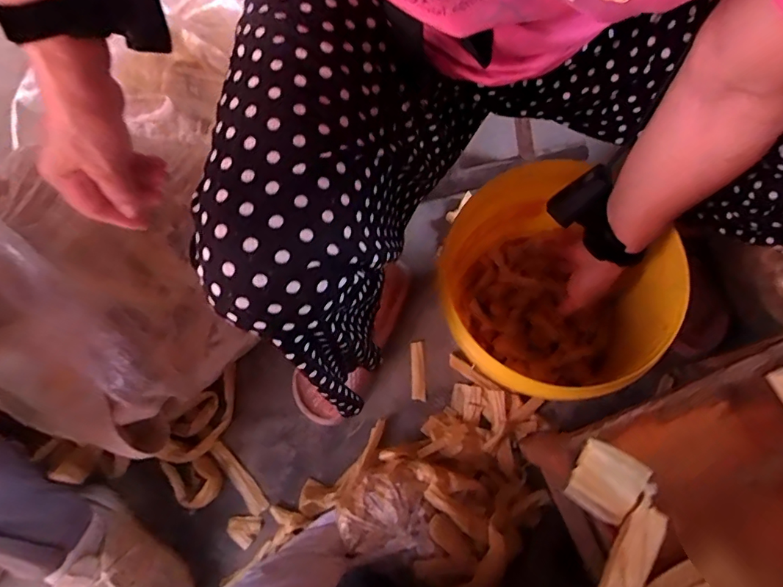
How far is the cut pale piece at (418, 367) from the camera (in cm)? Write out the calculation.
Edge pixels: (417, 341), (418, 401)
Real size ≈ 8.7 cm
Apparent size = √((418 - 417)² + (401 - 341)²) = 60 px
Focal length ≈ 480 px
Distance = focal length × real size / apparent size = 480 × 8.7 / 60 = 69.6 cm
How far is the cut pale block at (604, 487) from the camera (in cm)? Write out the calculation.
Edge pixels: (581, 451), (655, 492)
Real size ≈ 4.7 cm
Apparent size = √((655 - 581)² + (492 - 451)²) = 85 px
Distance = focal length × real size / apparent size = 480 × 4.7 / 85 = 26.5 cm
